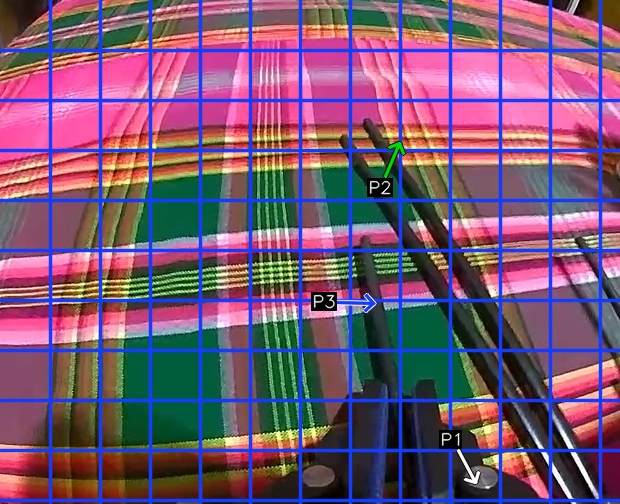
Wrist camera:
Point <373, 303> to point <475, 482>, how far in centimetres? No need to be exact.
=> approximately 8cm
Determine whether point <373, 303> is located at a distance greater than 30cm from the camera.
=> nope
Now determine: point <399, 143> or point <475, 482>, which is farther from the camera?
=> point <399, 143>
